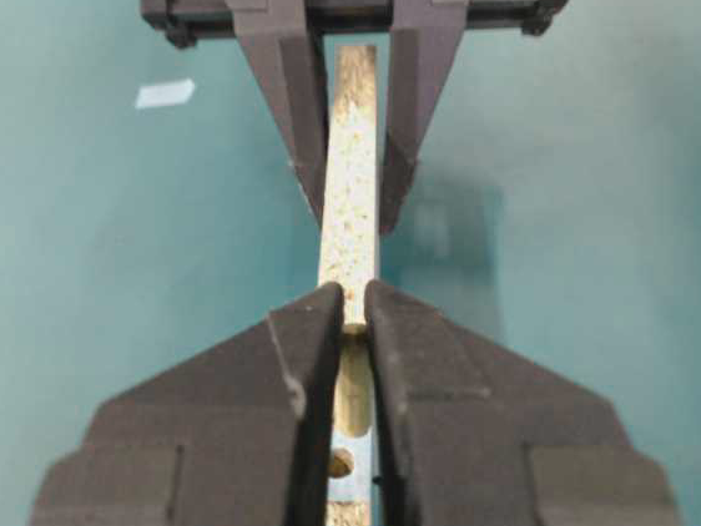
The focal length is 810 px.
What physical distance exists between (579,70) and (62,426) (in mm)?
301

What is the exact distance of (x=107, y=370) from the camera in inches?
11.07

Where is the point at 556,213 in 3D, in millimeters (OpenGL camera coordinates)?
(85, 20, -334)

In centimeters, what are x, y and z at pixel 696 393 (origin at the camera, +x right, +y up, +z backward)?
(11.2, -4.2, -26.1)

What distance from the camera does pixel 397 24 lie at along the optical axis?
10.81 inches

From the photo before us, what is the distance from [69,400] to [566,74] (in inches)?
11.27

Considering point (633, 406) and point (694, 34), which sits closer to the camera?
point (633, 406)

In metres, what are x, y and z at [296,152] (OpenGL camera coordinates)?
(-0.019, 0.039, -0.284)

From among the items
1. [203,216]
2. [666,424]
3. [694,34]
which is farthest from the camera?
[694,34]

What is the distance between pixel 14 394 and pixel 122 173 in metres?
0.128

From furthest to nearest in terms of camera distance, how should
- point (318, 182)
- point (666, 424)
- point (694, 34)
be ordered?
point (694, 34)
point (318, 182)
point (666, 424)

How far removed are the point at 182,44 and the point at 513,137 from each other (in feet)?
0.505

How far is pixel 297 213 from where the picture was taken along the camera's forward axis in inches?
13.47

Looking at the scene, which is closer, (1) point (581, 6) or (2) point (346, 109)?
(2) point (346, 109)

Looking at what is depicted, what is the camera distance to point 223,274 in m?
0.316

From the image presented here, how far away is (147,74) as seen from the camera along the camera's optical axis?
43.5 centimetres

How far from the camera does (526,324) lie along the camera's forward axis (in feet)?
0.943

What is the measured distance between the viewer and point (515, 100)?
15.71 inches

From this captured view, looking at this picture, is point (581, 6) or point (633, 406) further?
point (581, 6)

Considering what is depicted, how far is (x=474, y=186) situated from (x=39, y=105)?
0.229m

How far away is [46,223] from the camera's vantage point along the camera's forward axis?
345 millimetres

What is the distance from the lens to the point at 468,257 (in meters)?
0.317

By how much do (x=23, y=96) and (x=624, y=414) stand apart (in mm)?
337
